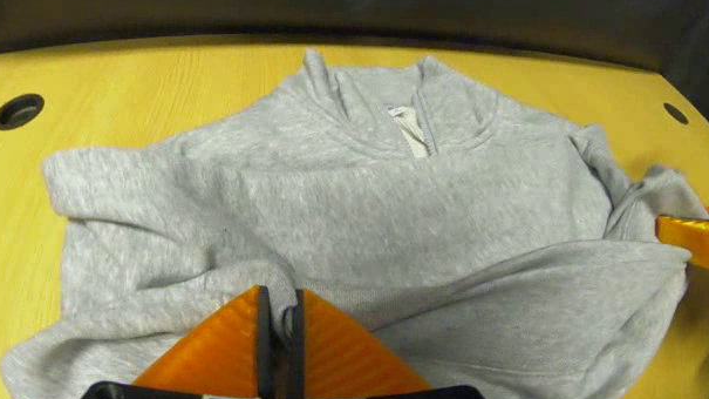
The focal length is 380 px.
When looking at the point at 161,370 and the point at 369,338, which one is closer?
the point at 161,370

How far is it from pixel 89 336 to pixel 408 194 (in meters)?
0.179

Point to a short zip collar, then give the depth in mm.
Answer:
(455, 110), 267 mm

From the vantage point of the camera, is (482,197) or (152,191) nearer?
(152,191)

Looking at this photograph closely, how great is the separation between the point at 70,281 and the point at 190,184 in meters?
0.083

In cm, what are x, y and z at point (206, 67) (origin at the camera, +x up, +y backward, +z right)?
(12.8, -28.6, -12.6)

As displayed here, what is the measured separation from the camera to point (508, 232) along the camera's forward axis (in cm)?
20.9

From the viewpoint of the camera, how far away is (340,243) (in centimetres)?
18.9

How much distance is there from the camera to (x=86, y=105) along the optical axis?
0.759ft

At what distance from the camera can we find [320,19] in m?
0.312

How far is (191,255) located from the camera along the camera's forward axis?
153 mm

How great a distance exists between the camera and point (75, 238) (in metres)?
0.145

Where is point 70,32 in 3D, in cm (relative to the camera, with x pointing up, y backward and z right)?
(18.1, -25.4, -27.5)

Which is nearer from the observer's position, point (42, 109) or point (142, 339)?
point (142, 339)

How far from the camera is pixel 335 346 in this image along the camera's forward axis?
11.1 cm

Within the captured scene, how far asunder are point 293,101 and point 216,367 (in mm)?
197

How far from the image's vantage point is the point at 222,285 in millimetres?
144

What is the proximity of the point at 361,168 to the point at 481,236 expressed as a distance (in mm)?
82
